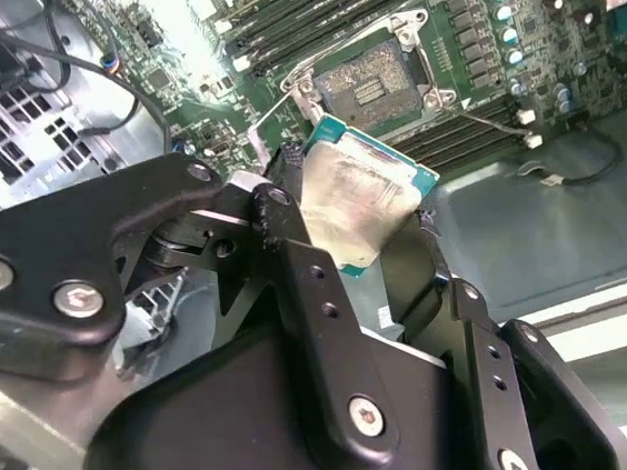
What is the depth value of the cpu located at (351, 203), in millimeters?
Depth: 147 mm.

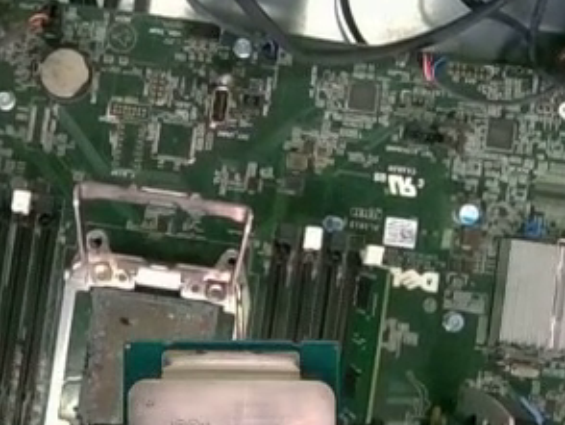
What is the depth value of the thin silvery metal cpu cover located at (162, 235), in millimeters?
Depth: 310 mm.

